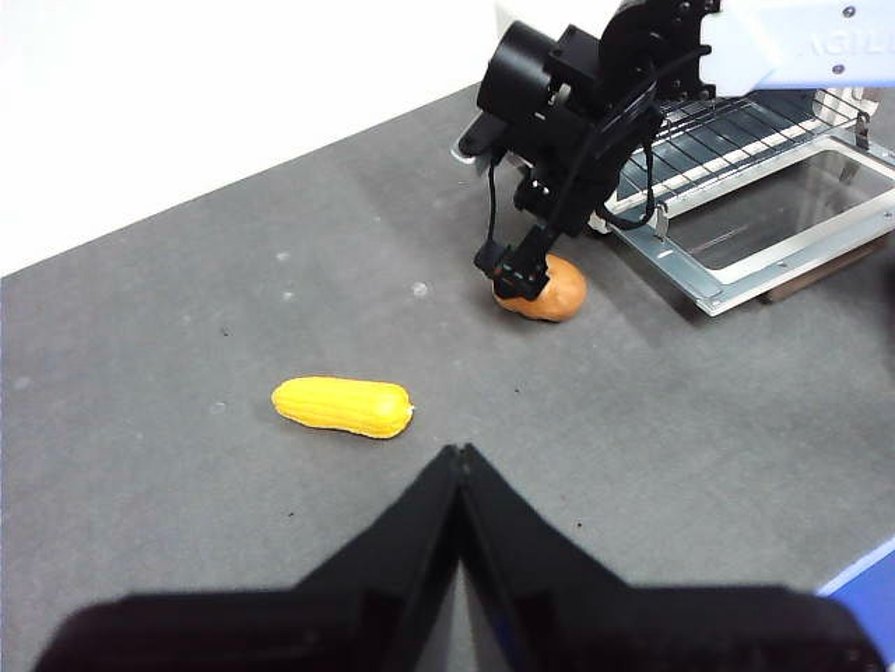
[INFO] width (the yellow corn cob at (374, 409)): 4.2 centimeters
